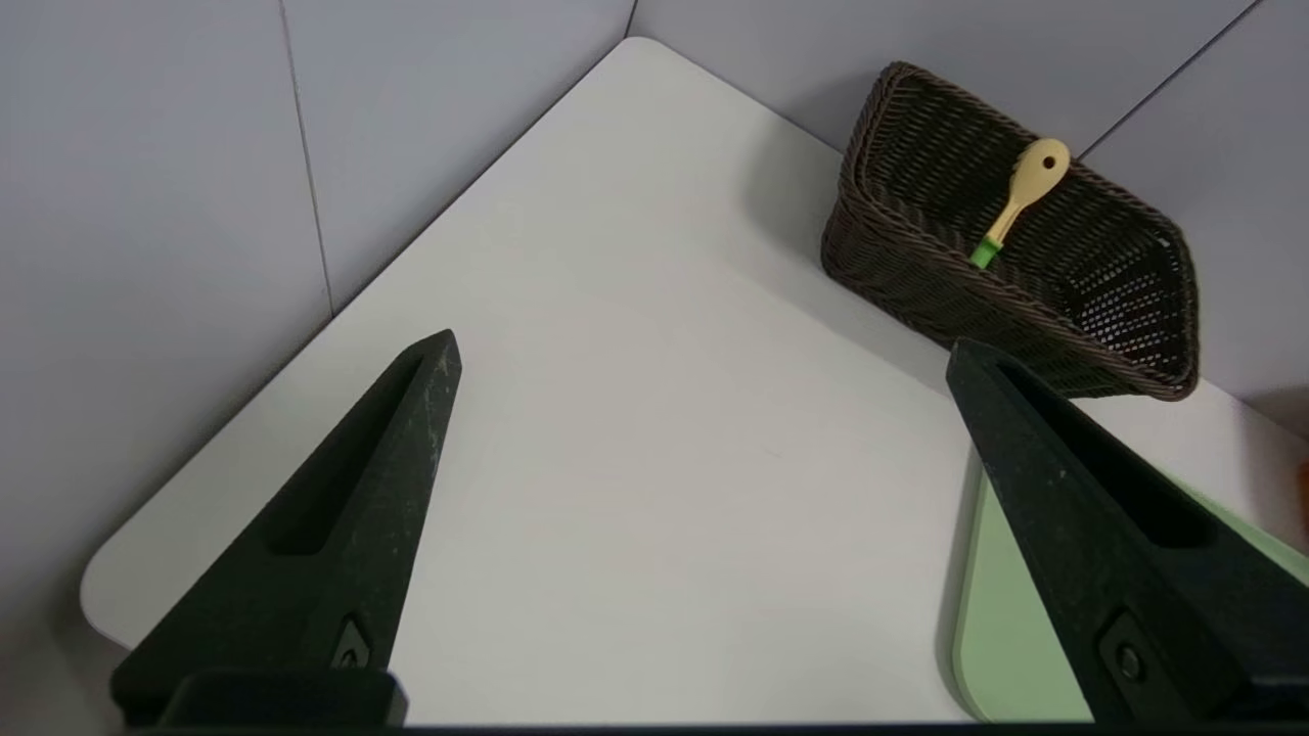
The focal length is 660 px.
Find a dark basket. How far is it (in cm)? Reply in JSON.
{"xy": [1079, 303], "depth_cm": 58.9}
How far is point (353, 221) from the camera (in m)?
0.374
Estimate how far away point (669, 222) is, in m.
0.515
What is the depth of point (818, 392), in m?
0.477
